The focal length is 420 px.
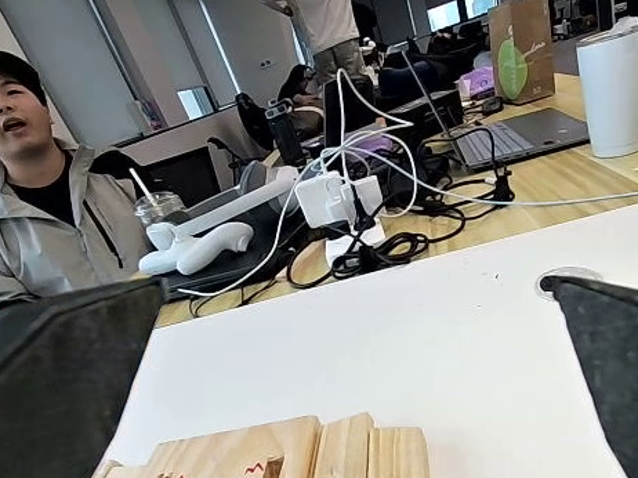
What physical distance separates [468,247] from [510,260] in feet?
0.27

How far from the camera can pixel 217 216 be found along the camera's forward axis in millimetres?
740

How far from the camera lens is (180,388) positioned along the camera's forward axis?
1.456ft

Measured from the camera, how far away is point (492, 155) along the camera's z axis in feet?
2.50

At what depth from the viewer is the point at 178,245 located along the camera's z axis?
2.381 feet

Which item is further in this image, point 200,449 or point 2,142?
point 2,142

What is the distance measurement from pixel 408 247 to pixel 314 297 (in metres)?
0.15

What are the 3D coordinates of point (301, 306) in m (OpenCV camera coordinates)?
(-0.021, 0.082, 0.512)

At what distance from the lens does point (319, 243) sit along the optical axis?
2.281 feet

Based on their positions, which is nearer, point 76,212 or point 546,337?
point 546,337

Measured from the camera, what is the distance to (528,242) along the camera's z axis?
0.46 meters

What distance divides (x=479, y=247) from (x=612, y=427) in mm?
442

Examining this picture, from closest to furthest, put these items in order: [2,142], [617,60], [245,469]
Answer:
1. [245,469]
2. [617,60]
3. [2,142]

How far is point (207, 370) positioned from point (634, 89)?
2.202 ft

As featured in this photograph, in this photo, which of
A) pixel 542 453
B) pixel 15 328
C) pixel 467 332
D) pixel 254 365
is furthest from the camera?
pixel 254 365

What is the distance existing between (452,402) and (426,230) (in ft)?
1.14

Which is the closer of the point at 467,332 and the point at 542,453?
the point at 542,453

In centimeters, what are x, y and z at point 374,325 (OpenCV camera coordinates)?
(5.7, 8.8, 41.9)

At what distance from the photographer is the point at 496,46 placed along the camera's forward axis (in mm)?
1225

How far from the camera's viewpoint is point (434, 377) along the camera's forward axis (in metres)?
0.32

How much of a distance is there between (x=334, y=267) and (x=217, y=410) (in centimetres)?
23.9

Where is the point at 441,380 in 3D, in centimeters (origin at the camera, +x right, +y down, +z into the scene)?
(9.6, 11.2, 31.8)

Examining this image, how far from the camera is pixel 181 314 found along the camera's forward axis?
25.25 inches
